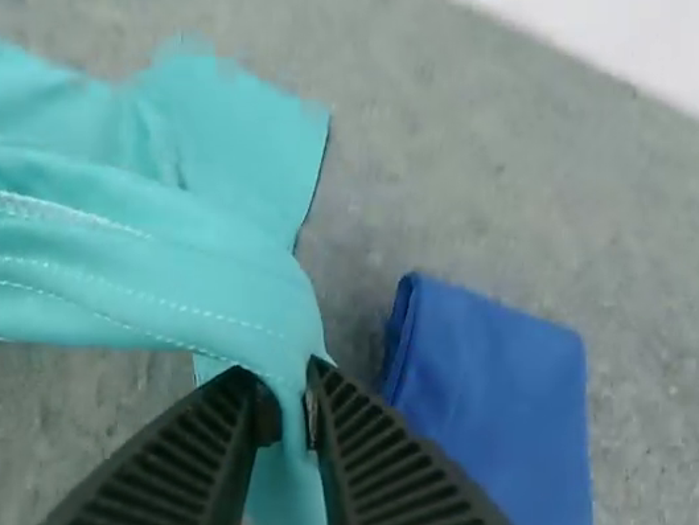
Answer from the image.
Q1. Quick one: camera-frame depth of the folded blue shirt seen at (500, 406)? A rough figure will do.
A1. 36 cm

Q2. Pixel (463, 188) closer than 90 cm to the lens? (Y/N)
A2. Y

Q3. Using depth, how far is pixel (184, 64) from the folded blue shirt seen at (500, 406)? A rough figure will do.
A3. 29 cm

